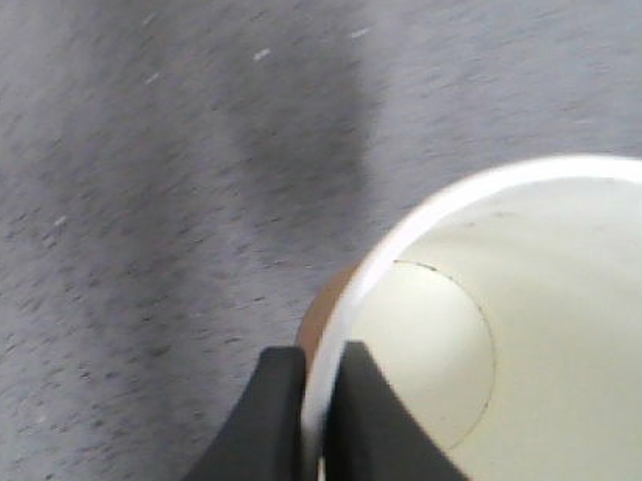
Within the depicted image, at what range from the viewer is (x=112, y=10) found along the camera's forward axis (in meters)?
0.379

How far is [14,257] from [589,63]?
30.6 cm

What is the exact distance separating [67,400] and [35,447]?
0.022 metres

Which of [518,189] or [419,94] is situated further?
[419,94]

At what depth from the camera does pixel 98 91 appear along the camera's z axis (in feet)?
1.206

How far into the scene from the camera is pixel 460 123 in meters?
0.391

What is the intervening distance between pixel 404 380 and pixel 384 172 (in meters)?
0.191

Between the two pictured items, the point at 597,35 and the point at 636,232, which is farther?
the point at 597,35

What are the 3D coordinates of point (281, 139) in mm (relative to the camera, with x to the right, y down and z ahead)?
(-19, -50, 375)

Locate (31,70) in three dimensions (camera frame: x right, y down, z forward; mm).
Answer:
(-139, -82, 366)

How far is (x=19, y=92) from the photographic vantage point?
0.362m

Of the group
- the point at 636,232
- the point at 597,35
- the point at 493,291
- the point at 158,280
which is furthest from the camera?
the point at 597,35

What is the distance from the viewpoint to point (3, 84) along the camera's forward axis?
1.188 feet

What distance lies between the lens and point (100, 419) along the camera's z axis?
0.330 m

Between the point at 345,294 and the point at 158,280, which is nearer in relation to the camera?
the point at 345,294

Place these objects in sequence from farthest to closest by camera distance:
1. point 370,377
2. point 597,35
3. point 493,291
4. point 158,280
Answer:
point 597,35 → point 158,280 → point 493,291 → point 370,377

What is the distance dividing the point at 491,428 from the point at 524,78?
260 millimetres

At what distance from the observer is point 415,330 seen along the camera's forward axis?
0.201 meters

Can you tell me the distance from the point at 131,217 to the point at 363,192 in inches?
4.38

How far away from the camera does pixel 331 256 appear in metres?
0.363

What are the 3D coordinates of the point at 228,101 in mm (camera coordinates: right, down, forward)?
(-45, -69, 375)

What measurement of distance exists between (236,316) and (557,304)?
0.205m

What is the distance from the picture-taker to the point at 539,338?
176 mm
